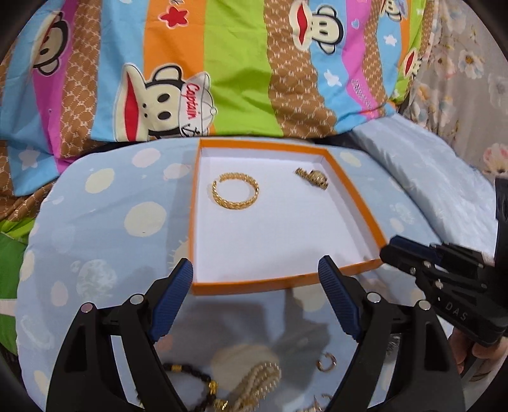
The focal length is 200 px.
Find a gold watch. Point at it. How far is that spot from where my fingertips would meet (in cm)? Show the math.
Where the fingertips would meet: at (253, 256), depth ~ 13.1 cm
Gold watch: at (313, 178), depth ~ 27.2 cm
Ahead = object depth - fingertip depth = 27.2 - 13.1 = 14.1 cm
Right of the fingertips ~ 8.6 cm
Down from the fingertips ~ -7.4 cm
Straight-line distance = sqrt(ahead**2 + right**2 + down**2) = sqrt(14.1**2 + 8.6**2 + (-7.4)**2) = 18.1 cm
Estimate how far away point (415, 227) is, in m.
0.255
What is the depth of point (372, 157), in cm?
39.8
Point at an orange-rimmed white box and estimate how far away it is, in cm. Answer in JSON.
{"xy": [273, 287], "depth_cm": 15.4}
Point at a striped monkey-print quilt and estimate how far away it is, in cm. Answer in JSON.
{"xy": [222, 70], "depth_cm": 33.2}
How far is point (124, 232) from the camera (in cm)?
17.6
